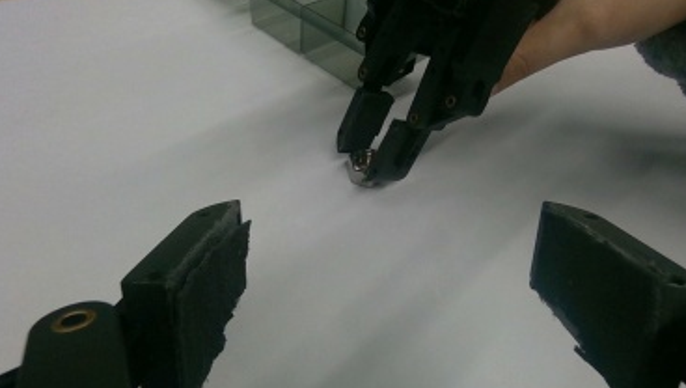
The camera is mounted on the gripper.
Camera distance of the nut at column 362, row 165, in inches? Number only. 10
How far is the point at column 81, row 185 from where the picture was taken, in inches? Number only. 9
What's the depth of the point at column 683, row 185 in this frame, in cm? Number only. 28
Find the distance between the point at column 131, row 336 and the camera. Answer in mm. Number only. 66
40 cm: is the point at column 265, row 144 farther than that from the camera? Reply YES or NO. NO
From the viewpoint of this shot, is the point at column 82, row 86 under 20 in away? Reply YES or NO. YES
